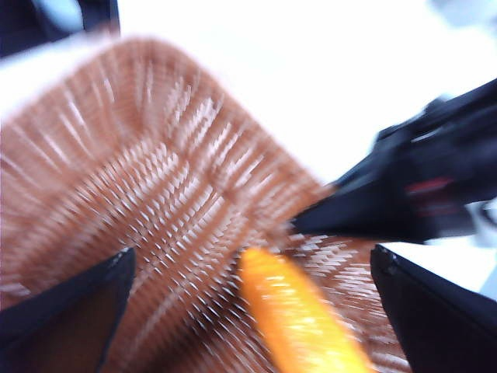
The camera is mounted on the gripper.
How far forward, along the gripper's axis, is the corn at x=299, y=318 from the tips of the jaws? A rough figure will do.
Approximately 7 centimeters.
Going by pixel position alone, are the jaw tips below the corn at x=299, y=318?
No.
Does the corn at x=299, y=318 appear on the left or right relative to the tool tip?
Right.
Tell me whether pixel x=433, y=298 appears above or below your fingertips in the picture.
Below.
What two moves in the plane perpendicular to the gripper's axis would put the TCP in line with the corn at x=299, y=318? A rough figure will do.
Right: 3 centimeters, down: 8 centimeters.
